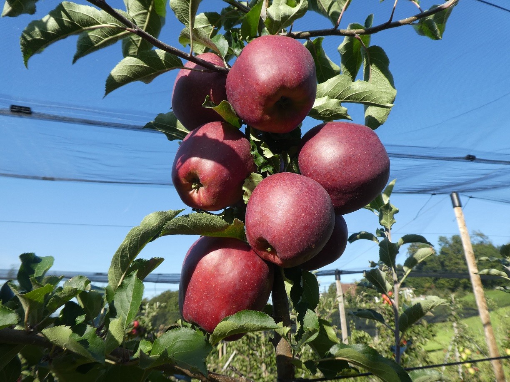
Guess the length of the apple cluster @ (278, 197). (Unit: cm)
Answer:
24.9
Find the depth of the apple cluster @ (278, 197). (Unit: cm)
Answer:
36.0
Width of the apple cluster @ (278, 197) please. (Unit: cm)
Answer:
17.1
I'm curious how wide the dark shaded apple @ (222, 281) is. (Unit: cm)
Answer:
7.8
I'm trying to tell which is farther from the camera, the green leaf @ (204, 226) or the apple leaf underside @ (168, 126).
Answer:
apple leaf underside
